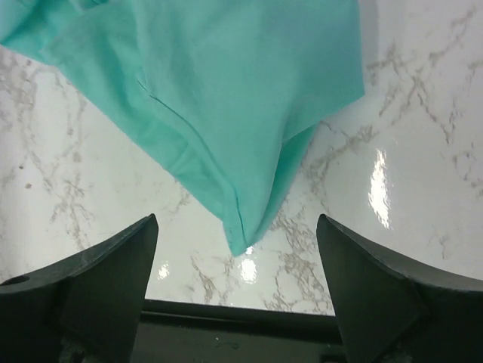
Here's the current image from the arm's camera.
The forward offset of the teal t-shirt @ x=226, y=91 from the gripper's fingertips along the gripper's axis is 0.110 m.
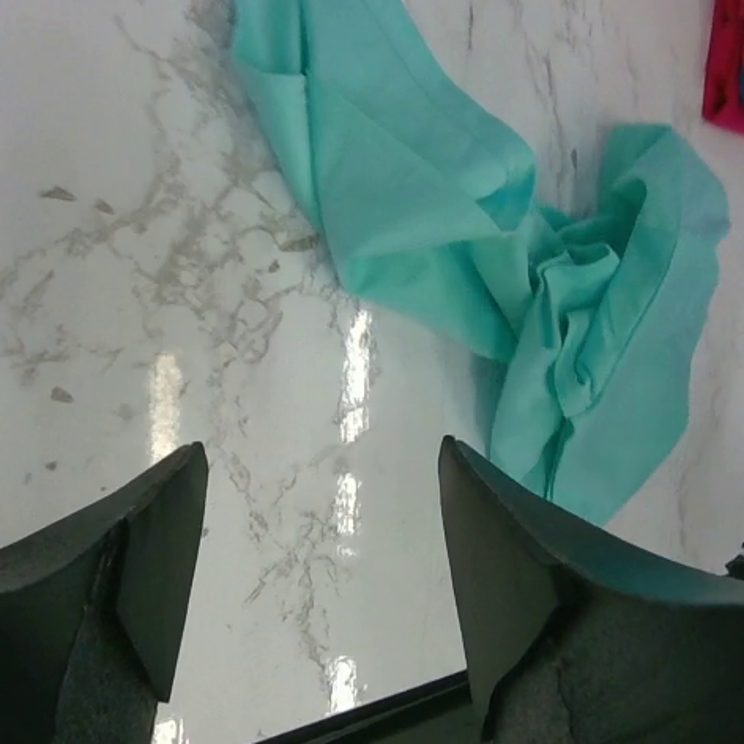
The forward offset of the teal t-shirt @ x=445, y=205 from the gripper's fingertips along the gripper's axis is 0.181 m.
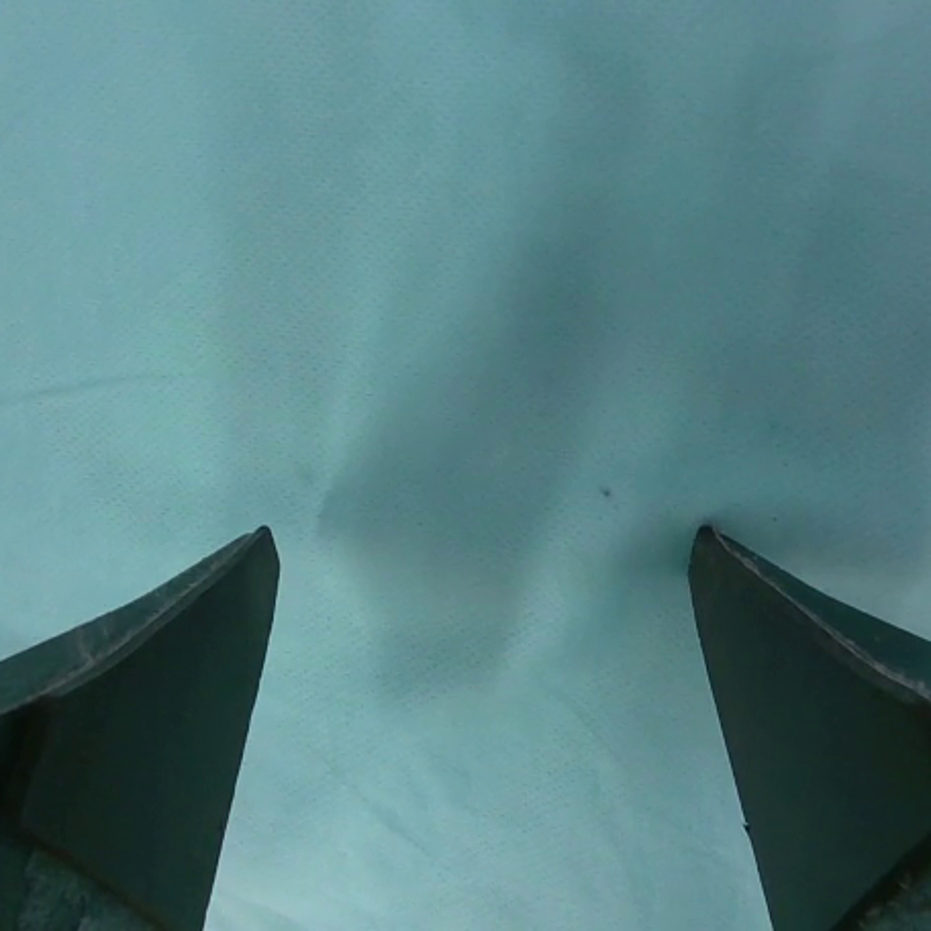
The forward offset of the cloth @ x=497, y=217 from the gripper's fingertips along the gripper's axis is 0.048 m.
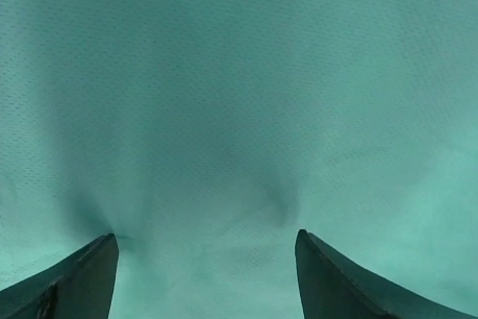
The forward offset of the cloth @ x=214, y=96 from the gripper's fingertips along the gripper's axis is 0.020 m.
